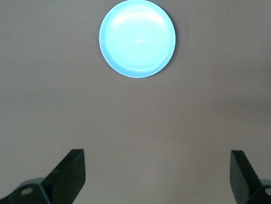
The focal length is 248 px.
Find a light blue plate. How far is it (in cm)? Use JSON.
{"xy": [138, 38], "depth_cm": 60.0}
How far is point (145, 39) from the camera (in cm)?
59.8
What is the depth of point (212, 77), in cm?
60.2
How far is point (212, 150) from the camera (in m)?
0.628
